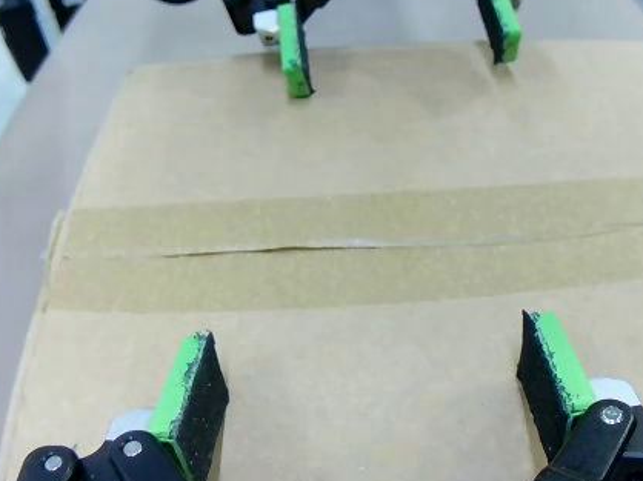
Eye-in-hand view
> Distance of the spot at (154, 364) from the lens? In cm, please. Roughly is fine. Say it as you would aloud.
Sixteen centimetres.
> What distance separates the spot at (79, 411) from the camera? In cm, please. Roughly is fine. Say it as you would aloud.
Fifteen centimetres.
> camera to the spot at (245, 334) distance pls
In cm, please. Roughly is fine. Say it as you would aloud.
Seventeen centimetres.
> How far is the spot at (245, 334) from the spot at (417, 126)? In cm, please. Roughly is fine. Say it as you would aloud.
Eleven centimetres.
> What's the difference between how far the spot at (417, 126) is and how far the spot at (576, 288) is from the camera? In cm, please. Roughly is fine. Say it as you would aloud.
Five centimetres.
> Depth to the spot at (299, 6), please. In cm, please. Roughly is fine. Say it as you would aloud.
Twenty-four centimetres.
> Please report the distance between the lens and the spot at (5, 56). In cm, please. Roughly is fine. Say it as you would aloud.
Fifty-four centimetres.
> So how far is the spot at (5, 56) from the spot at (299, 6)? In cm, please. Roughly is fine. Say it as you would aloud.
Forty-seven centimetres.
